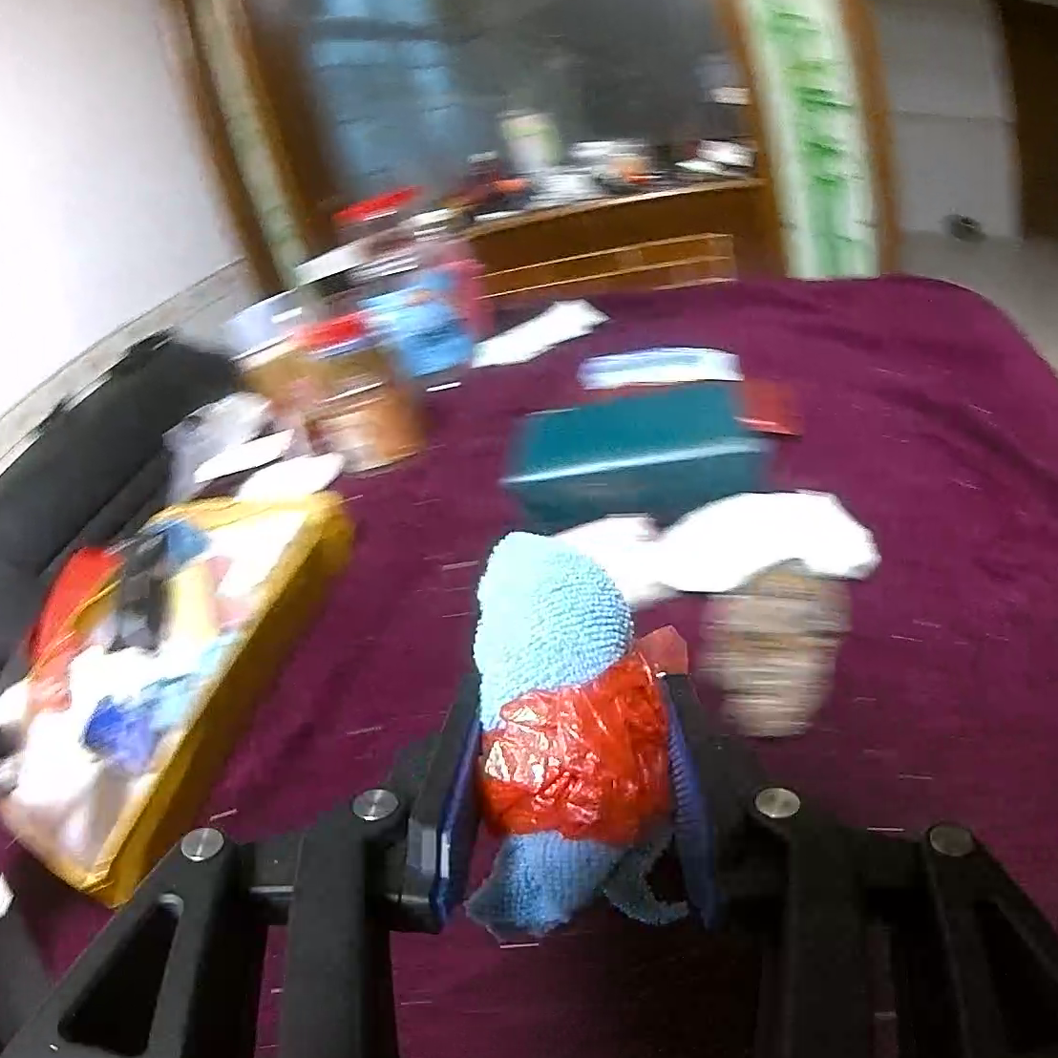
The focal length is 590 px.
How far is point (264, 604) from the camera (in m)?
0.322
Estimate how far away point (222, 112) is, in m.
1.198
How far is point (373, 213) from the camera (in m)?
0.522
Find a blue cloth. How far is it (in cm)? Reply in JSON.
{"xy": [553, 624], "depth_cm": 10.4}
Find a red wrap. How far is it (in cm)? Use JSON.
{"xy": [574, 762], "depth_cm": 8.8}
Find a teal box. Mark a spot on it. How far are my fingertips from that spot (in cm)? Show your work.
Where the fingertips would meet: pixel (579, 698), depth ≈ 12.9 cm
Teal box: pixel (669, 452), depth ≈ 32.5 cm
Ahead = object depth - fingertip depth = 32.5 - 12.9 = 19.6 cm
Right of the fingertips ≈ 5.2 cm
Down from the fingertips ≈ -8.4 cm
Straight-line distance = √(ahead² + right² + down²) = √(19.6² + 5.2² + (-8.4)²) = 21.9 cm
